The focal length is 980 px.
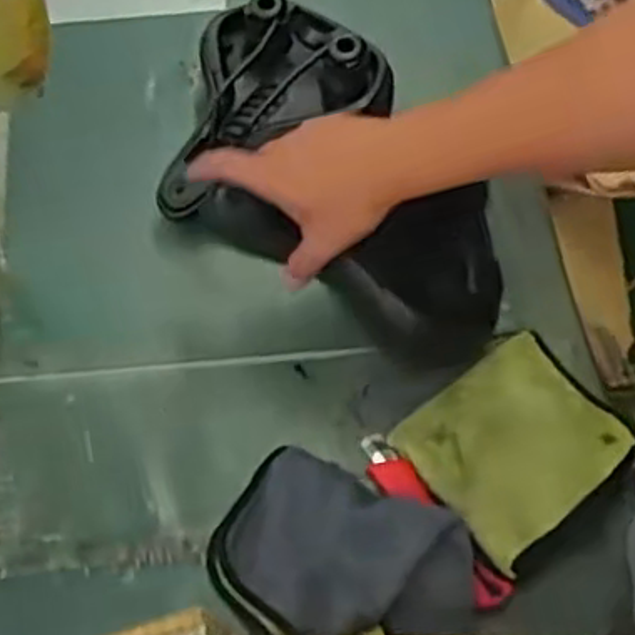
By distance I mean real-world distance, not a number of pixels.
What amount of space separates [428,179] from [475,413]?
0.238 metres

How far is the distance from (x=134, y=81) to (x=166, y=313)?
0.252m

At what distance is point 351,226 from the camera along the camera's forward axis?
2.145ft

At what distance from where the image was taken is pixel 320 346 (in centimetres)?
83.3

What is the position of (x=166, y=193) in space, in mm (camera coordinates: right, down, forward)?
(-131, -108, 839)

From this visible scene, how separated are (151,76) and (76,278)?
0.237 m

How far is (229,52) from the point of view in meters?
0.897

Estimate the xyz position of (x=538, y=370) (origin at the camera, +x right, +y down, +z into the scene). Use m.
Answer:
(0.174, 0.040, 0.798)

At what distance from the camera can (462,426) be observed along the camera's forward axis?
2.532 feet

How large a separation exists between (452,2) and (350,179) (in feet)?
1.798

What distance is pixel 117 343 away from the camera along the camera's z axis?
0.832 meters

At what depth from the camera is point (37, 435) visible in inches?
30.55

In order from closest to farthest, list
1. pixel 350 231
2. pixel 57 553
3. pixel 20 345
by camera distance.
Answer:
1. pixel 350 231
2. pixel 57 553
3. pixel 20 345

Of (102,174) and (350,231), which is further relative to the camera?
(102,174)

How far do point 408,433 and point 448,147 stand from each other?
0.260 meters

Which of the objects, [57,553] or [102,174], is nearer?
[57,553]

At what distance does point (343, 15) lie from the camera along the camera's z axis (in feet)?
3.522

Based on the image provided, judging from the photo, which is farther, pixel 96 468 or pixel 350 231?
pixel 96 468

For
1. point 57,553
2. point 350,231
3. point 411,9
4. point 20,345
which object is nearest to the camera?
point 350,231

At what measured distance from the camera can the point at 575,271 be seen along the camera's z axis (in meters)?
1.422

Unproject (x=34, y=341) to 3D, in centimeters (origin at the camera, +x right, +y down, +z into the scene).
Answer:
(-23.6, 2.0, 80.9)

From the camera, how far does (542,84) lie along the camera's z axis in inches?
21.66

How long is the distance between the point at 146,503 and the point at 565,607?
33.4 cm
